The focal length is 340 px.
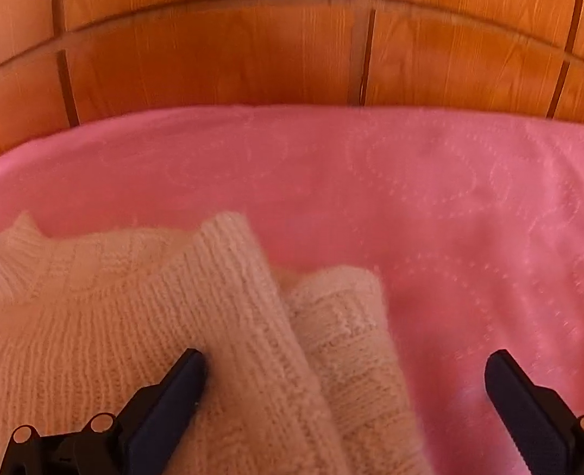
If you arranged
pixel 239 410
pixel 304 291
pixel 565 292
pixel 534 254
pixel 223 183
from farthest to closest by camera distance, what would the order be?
pixel 223 183 → pixel 534 254 → pixel 565 292 → pixel 304 291 → pixel 239 410

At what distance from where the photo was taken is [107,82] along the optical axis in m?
0.35

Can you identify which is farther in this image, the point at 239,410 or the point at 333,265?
the point at 333,265

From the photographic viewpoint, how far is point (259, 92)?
40.0 centimetres

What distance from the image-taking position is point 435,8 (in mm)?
339

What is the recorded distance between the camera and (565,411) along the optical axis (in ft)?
0.18

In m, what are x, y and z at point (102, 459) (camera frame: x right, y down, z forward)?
(-0.043, 0.045, 0.051)

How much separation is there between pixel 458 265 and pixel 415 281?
32 mm

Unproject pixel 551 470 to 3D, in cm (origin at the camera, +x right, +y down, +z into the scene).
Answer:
(5.9, 5.5, 4.6)

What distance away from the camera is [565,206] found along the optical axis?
213mm

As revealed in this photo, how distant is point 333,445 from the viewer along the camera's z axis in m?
0.07

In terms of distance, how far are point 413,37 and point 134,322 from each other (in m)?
0.45

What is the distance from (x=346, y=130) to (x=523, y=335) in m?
0.23

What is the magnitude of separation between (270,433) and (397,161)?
0.23 meters

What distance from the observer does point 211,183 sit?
0.758 feet

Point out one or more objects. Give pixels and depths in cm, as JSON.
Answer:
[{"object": "folded sleeve", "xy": [346, 332], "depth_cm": 9.9}]

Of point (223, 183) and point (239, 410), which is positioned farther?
point (223, 183)

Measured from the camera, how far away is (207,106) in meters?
0.39
